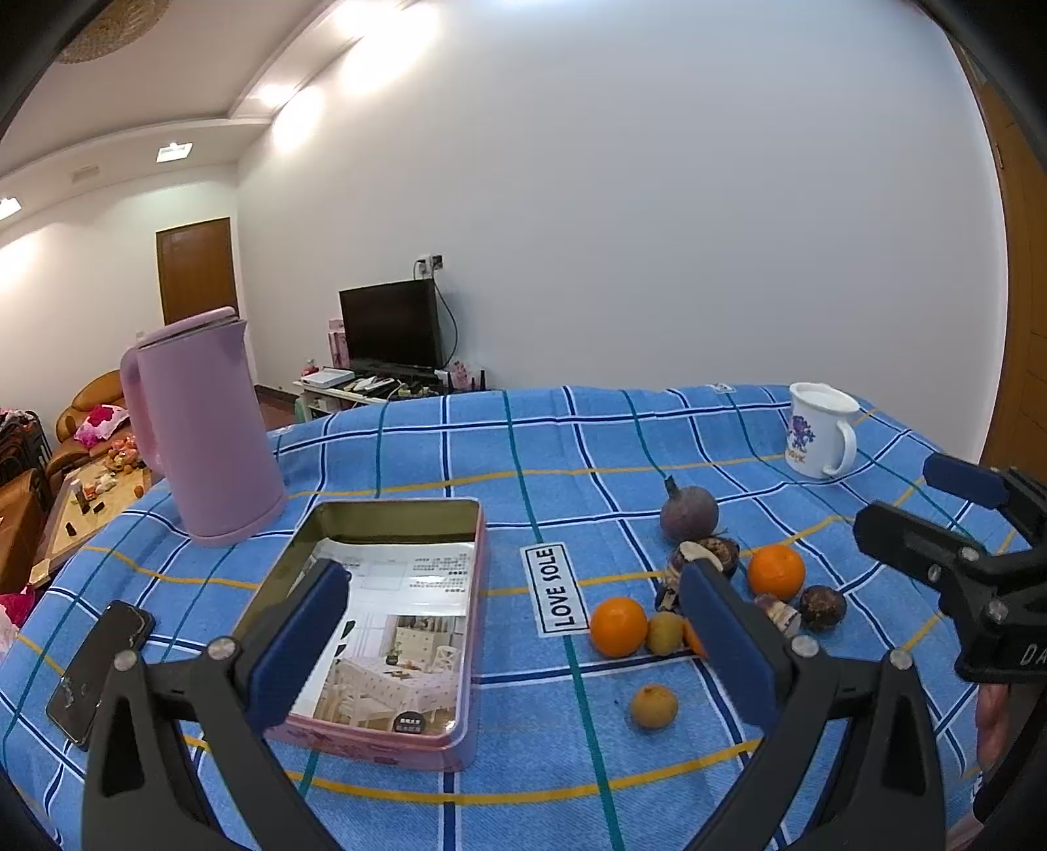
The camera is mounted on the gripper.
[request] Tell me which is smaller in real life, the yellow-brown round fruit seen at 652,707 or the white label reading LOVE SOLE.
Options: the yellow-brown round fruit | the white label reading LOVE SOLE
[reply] the yellow-brown round fruit
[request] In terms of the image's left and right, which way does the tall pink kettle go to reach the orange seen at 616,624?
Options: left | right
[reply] right
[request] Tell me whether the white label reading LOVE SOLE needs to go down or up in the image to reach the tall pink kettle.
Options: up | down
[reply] up
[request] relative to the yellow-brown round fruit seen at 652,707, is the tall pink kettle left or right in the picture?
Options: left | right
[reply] left
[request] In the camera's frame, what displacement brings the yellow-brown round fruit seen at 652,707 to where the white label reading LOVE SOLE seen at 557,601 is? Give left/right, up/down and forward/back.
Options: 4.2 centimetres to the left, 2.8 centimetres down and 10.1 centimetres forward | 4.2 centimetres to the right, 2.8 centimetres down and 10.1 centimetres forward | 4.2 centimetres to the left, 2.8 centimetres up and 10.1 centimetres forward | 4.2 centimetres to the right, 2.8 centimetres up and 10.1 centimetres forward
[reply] 4.2 centimetres to the left, 2.8 centimetres up and 10.1 centimetres forward
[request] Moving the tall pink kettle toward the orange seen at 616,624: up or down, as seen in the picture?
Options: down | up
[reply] down
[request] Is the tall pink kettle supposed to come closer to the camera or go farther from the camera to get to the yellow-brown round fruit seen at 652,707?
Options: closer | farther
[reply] closer
